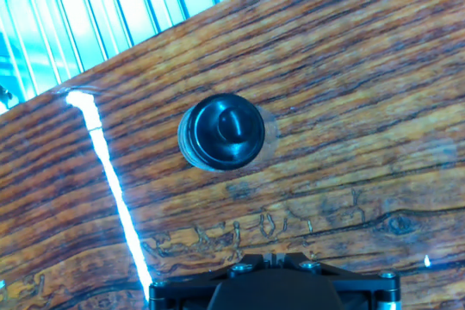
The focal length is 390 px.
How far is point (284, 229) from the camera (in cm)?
42.7
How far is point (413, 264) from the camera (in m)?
0.388
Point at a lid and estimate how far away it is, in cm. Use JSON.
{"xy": [225, 120], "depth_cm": 28.2}
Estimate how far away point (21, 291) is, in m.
0.559
